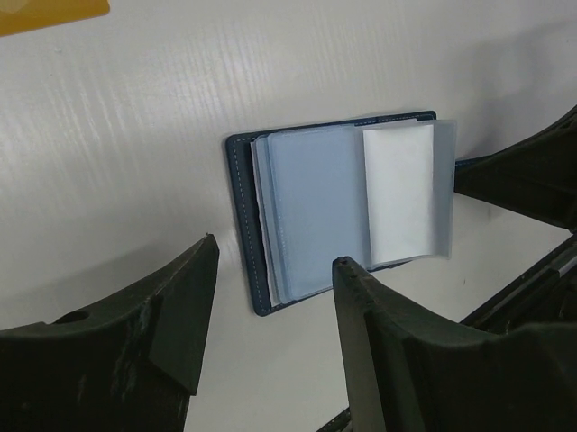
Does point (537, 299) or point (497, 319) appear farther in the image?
point (537, 299)

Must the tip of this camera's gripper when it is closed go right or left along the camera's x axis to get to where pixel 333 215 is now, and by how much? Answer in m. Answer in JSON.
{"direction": "right", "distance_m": 0.032}

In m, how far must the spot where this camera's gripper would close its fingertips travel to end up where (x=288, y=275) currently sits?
0.062

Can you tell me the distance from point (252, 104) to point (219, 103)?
0.019 metres

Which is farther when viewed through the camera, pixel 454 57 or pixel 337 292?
pixel 454 57

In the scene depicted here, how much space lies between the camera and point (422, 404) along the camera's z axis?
0.059 meters

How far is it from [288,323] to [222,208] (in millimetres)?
86

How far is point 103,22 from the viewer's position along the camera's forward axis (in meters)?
0.150

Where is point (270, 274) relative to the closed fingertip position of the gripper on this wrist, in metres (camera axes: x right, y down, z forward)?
(-0.006, 0.013, 0.058)

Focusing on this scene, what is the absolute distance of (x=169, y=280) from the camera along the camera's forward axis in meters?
0.107

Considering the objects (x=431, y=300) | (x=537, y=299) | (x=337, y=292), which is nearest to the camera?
(x=337, y=292)

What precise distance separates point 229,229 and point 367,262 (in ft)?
0.316

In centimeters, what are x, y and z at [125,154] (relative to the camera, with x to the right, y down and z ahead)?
(-7.6, -3.0, 16.1)

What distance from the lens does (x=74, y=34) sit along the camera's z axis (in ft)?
0.476

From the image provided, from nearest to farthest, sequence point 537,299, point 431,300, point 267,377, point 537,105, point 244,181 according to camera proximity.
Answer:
point 244,181 → point 267,377 → point 431,300 → point 537,105 → point 537,299

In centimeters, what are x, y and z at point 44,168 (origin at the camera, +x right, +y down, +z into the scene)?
(-10.3, -2.2, 14.6)

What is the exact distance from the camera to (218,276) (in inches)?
7.57

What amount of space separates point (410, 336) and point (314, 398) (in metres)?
0.202

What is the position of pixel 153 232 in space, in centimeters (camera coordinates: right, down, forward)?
(-6.7, 0.6, 17.2)

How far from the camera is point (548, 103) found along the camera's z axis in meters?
0.344

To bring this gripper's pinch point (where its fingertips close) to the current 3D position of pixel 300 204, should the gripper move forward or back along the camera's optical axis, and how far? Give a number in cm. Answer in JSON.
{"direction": "forward", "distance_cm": 5.4}

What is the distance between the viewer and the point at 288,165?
0.643ft

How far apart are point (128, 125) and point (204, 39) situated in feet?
0.186

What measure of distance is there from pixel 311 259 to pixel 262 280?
0.031 metres

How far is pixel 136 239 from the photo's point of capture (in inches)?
6.62

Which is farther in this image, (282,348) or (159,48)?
(282,348)

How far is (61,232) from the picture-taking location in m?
0.152
